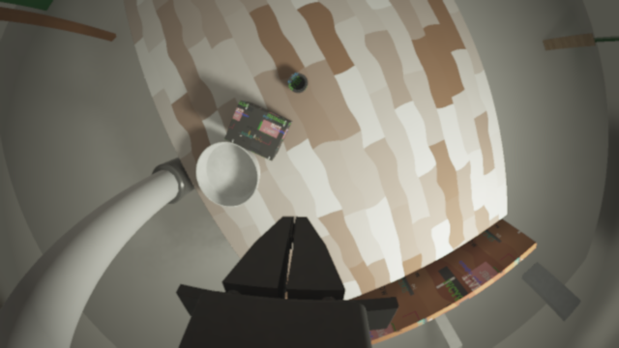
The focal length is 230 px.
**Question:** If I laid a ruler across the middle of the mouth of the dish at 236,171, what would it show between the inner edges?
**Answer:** 0.120 metres.

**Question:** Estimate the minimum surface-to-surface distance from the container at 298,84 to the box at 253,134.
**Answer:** 0.048 metres.

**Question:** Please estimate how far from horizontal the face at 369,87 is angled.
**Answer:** 0°.

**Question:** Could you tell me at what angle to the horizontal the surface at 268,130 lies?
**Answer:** 0°.

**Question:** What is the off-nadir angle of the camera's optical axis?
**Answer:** 16°.

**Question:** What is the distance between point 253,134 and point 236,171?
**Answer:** 0.115 metres.

